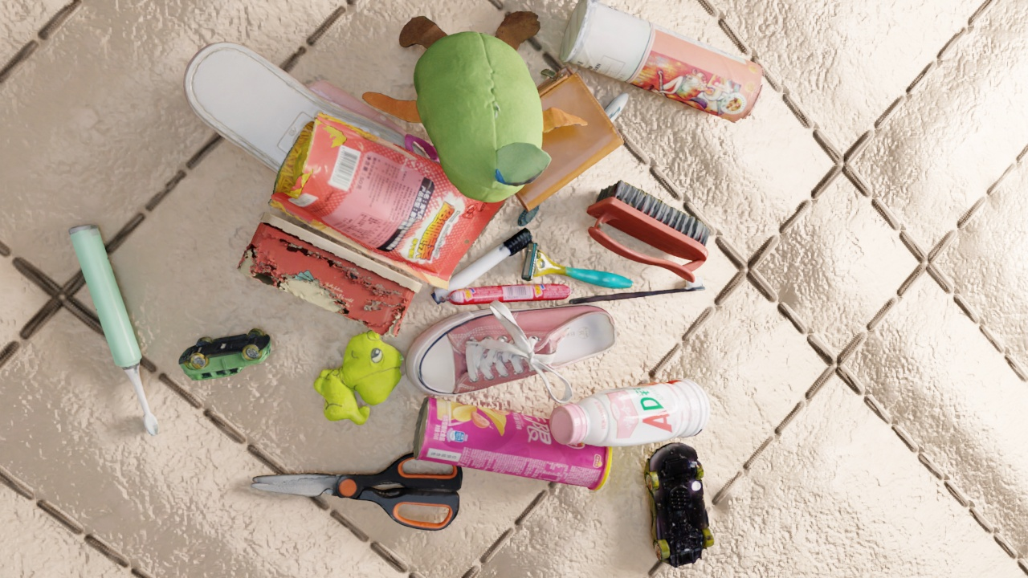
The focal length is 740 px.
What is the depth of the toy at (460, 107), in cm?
72.7
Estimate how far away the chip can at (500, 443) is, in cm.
81.5
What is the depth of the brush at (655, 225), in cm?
82.5
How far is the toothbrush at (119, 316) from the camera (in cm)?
74.2
